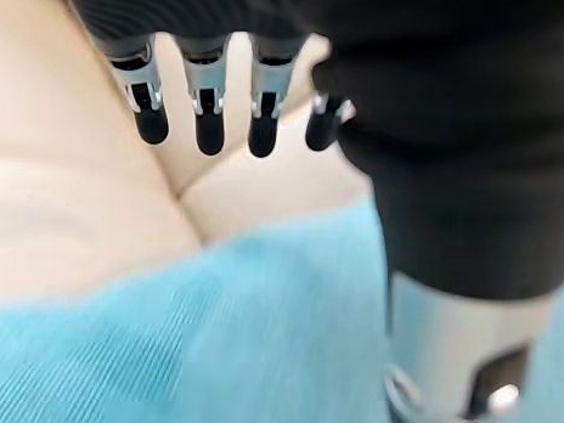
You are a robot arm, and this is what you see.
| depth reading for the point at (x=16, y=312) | 0.132 m |
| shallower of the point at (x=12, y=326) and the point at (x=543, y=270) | The point at (x=543, y=270) |
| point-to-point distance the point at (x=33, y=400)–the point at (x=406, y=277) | 0.117 m |
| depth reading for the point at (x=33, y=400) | 0.114 m |
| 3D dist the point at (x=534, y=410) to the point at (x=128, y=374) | 0.129 m |
